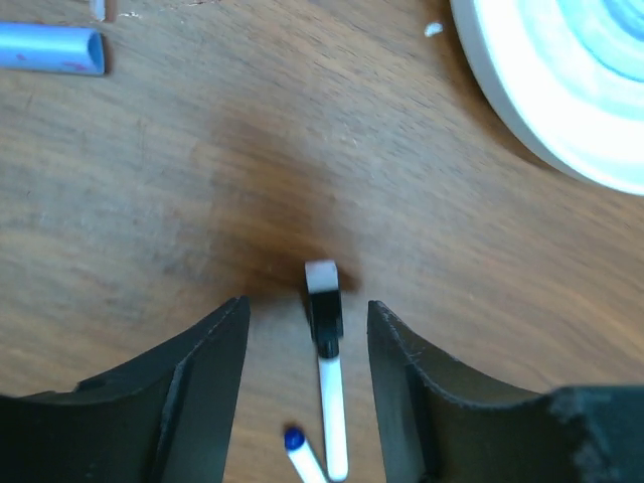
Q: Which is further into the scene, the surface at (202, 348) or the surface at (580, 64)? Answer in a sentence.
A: Between the surface at (202, 348) and the surface at (580, 64), the more distant from the lens is the surface at (580, 64).
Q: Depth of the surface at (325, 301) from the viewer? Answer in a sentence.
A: The surface at (325, 301) has a depth from the camera of 14.8 centimetres.
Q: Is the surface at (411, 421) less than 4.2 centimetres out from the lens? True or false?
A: false
